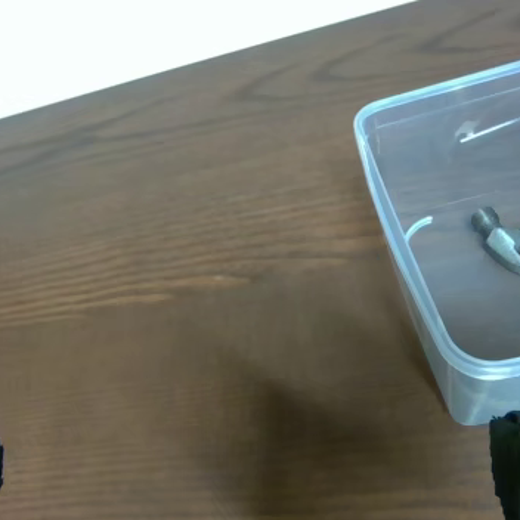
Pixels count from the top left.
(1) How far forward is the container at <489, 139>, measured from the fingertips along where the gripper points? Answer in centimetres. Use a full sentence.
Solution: Depth-wise, along the approach, the container at <489, 139> lies in front of the fingers by 25.7 cm.
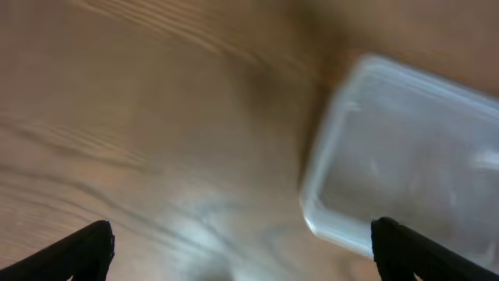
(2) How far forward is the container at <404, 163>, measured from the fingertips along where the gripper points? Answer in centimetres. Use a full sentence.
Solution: Depth-wise, along the approach, the container at <404, 163> lies in front of the fingers by 23.0 cm.
